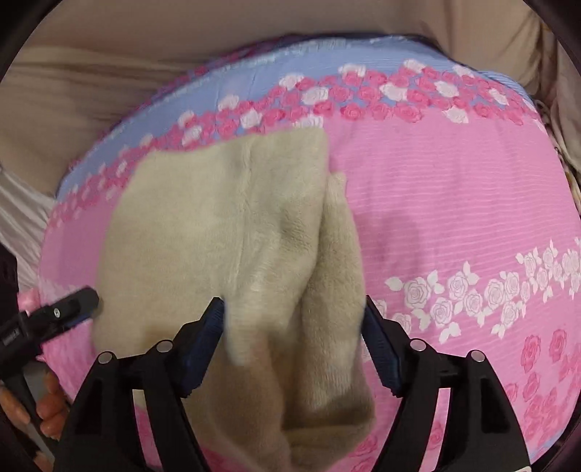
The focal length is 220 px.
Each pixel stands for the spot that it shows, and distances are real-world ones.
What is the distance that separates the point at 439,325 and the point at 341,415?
0.356 feet

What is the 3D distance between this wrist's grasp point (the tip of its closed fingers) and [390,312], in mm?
86

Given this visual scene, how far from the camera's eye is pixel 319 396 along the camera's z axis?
100mm

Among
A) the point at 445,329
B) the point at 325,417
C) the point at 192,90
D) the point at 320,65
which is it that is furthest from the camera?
the point at 192,90

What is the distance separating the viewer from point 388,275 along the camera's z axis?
17.0 centimetres

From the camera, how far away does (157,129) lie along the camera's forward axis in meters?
0.34

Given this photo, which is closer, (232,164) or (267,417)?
(267,417)

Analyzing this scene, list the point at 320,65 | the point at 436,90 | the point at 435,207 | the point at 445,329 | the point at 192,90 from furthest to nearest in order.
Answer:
the point at 192,90 > the point at 320,65 > the point at 436,90 > the point at 435,207 > the point at 445,329

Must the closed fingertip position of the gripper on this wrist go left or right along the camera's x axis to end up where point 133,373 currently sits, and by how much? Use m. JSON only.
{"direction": "left", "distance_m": 0.060}

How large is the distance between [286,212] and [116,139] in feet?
1.96

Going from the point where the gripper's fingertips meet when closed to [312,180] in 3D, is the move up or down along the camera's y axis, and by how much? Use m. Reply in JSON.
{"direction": "up", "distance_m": 0.076}

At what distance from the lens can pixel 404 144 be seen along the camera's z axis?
199mm

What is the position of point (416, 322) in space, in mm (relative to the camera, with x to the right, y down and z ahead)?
(100, 63, 152)

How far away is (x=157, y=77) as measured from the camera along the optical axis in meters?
0.36

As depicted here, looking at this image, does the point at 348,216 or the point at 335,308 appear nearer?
the point at 335,308

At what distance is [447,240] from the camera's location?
0.533 feet

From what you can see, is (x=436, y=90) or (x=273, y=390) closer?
(x=273, y=390)

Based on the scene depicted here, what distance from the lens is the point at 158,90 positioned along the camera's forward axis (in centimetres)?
41.5

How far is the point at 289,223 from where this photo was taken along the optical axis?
130 millimetres

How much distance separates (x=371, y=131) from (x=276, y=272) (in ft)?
0.63

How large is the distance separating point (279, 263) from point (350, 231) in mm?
45

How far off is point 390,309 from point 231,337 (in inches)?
4.83

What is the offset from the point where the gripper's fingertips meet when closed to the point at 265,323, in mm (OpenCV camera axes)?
(-15, 5, -16)

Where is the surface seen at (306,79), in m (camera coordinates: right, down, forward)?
(0.022, -0.241, 0.263)

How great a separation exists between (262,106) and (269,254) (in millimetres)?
247

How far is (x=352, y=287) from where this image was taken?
0.367ft

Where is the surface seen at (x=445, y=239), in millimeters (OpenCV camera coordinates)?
(134, -5, 163)
